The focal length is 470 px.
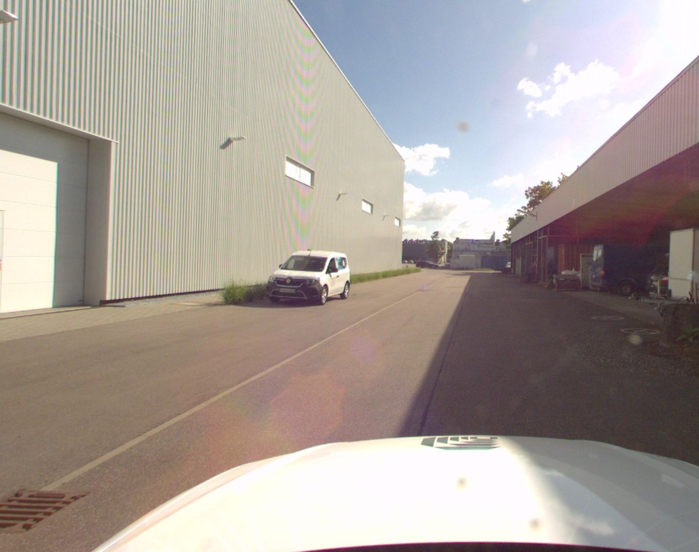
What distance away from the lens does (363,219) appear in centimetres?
4116

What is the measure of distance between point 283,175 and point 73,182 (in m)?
11.8

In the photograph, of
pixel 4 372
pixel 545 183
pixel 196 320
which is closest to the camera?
pixel 4 372

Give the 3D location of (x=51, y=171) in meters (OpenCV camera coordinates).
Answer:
(-7.05, -2.58, 13.39)

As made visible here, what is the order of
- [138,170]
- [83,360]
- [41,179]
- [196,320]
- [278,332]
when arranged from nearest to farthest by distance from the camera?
1. [83,360]
2. [278,332]
3. [196,320]
4. [41,179]
5. [138,170]

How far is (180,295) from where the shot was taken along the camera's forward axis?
1768cm

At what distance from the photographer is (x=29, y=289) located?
1299 centimetres

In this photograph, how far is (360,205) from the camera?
39937mm

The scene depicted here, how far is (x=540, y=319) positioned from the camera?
1153 cm

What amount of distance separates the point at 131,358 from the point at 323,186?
2374cm

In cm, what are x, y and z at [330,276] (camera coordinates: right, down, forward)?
(-49, 1, 1683)

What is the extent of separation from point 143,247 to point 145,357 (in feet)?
26.8

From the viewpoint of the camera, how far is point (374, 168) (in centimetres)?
4451

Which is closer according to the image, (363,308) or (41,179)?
(41,179)

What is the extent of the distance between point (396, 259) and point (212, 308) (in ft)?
147

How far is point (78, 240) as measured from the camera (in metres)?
14.2

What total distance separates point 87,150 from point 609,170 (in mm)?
15371

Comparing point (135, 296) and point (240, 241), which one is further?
point (240, 241)

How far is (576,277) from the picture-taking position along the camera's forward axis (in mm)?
22083

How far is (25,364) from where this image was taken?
771 cm

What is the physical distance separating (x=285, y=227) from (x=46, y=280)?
42.1 feet

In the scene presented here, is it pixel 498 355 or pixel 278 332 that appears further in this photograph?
pixel 278 332

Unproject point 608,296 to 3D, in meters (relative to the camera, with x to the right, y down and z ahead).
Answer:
(11.25, 0.91, 18.51)
